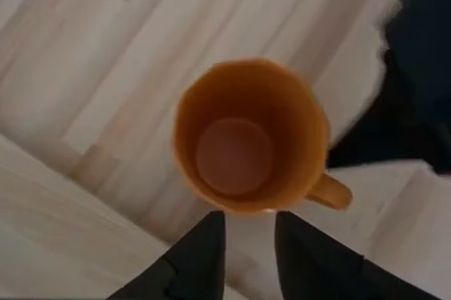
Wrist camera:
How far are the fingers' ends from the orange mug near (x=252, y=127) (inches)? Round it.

8in

